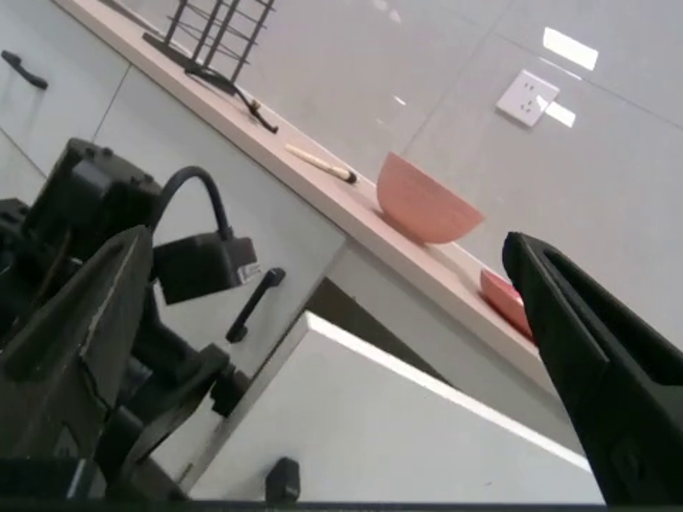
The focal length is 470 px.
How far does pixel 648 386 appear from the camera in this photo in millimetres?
78

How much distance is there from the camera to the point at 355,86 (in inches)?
42.78

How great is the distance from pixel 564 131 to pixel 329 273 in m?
0.680

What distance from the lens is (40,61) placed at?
0.659 meters

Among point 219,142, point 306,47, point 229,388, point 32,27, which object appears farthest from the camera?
point 306,47

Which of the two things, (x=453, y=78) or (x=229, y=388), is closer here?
(x=229, y=388)

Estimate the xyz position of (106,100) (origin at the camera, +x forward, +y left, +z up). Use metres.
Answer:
(0.604, 0.321, 0.214)

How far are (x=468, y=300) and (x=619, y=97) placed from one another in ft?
2.237

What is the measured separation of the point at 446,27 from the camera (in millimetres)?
1011

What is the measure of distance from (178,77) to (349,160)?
56.5cm

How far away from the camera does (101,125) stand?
1.989ft

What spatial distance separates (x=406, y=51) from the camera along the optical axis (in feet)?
3.418

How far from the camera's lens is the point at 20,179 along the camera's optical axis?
675 mm

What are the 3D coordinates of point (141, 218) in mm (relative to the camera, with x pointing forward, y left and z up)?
(242, 108, 21)

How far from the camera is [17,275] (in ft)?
0.756

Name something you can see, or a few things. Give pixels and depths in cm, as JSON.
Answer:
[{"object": "bowl", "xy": [427, 202], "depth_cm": 53.7}, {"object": "plate", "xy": [501, 302], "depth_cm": 46.7}]

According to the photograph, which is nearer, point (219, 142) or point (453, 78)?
point (219, 142)

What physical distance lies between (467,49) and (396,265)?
735 millimetres
